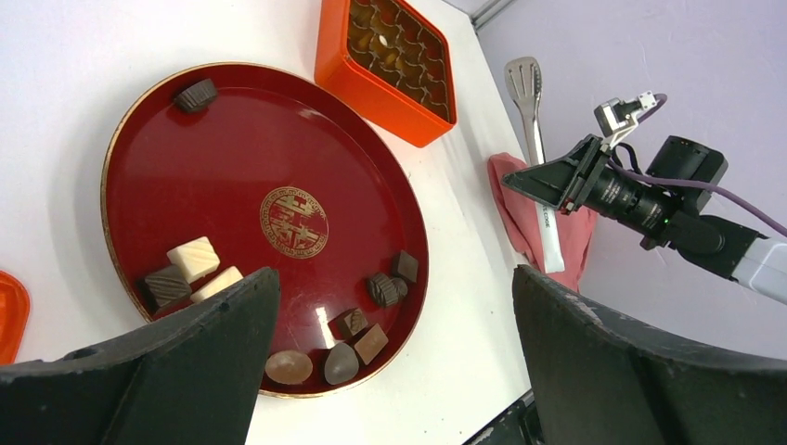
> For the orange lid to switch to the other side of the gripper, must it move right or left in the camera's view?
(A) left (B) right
(B) right
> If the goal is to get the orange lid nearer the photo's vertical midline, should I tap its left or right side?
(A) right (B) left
(B) left
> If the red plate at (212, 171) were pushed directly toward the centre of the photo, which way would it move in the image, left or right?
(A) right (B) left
(A) right
